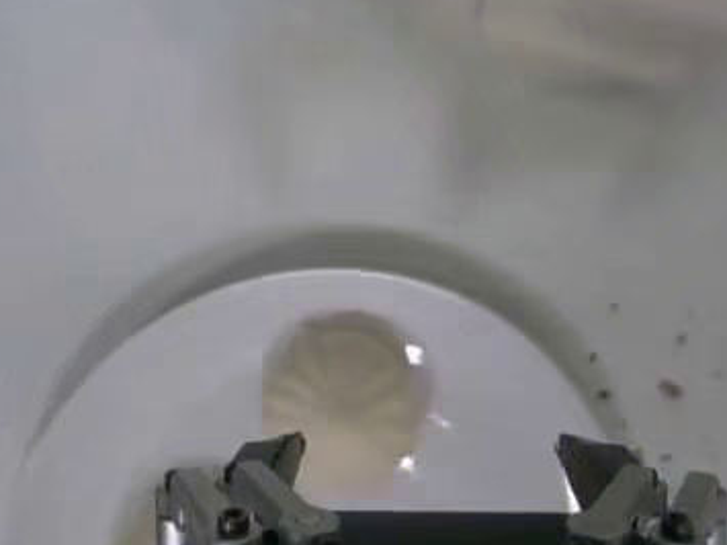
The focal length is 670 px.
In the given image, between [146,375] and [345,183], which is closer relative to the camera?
[146,375]

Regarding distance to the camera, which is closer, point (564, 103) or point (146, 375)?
point (146, 375)

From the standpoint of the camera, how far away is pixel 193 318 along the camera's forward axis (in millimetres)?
318

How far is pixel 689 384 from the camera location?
13.96 inches

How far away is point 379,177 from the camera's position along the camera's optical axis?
35.0 centimetres

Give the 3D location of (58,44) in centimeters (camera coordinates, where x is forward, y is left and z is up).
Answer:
(34.4, 15.1, 11.4)

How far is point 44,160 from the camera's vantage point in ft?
1.119

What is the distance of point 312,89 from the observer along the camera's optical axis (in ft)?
1.150

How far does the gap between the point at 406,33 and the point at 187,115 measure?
121mm

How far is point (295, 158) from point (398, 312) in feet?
0.312

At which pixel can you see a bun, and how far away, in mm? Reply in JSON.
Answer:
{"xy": [347, 386], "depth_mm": 337}

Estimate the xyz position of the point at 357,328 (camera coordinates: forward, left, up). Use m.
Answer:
(0.333, 0.003, -0.028)

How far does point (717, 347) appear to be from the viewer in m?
0.356

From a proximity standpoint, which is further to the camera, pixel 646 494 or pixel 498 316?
pixel 498 316

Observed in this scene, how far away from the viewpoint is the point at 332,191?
34.8cm

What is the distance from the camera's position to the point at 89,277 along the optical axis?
0.340m

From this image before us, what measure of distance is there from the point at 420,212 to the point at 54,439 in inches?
8.08

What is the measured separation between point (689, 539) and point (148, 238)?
0.279m
